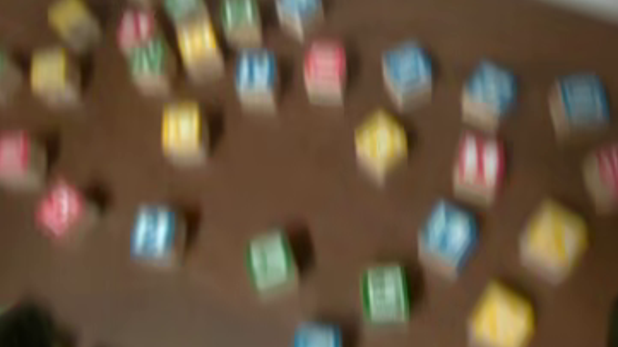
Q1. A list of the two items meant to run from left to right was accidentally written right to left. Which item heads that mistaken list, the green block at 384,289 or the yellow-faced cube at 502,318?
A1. the yellow-faced cube

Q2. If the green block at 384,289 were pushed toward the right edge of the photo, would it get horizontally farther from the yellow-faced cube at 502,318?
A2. no

